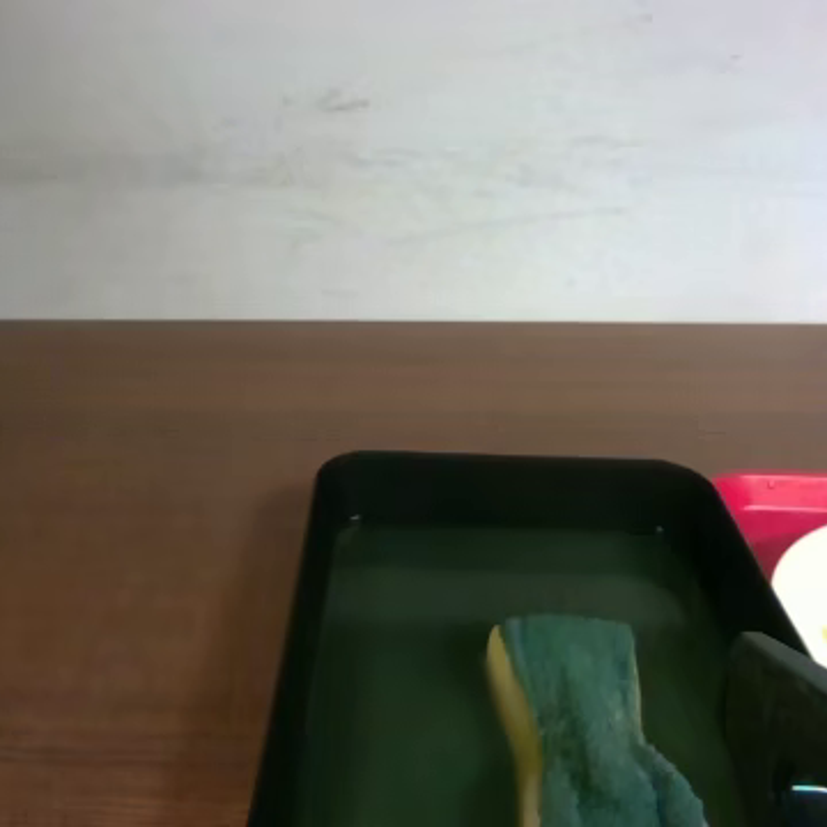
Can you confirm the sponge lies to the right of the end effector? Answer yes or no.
yes
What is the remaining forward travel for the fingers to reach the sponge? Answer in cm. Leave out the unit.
8.7
